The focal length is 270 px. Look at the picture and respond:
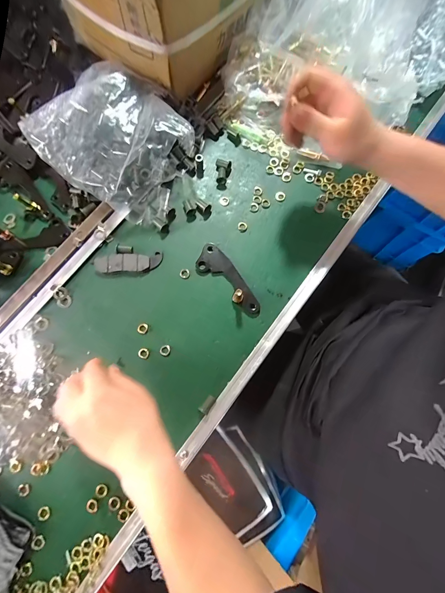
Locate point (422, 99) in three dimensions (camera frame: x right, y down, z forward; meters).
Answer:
(0.298, -0.294, 0.401)

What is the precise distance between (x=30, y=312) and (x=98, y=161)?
0.212 meters

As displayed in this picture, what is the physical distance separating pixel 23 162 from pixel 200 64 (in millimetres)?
304

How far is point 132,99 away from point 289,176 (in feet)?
0.758

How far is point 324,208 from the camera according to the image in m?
0.372

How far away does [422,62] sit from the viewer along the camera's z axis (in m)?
0.393

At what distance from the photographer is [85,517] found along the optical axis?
0.299 meters

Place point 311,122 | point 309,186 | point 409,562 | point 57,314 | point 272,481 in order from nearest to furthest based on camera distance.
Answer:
point 409,562 → point 311,122 → point 57,314 → point 309,186 → point 272,481

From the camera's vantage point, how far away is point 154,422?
0.836ft

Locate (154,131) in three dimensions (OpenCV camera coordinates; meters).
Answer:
(-0.077, -0.185, 0.300)

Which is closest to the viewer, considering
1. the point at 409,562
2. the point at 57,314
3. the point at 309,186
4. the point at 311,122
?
the point at 409,562

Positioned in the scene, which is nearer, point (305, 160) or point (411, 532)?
point (411, 532)

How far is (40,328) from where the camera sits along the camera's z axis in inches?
13.34

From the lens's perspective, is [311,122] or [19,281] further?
[19,281]

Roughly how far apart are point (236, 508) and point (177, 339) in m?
0.292

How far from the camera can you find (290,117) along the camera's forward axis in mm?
261

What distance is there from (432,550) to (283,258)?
0.293 m

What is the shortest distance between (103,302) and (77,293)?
0.124 feet

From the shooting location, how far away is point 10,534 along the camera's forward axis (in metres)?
0.280

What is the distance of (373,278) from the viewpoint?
42.1 centimetres

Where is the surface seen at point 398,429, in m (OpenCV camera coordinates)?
(0.112, 0.085, 0.172)

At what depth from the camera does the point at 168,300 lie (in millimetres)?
349

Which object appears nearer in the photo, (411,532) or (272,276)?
(411,532)
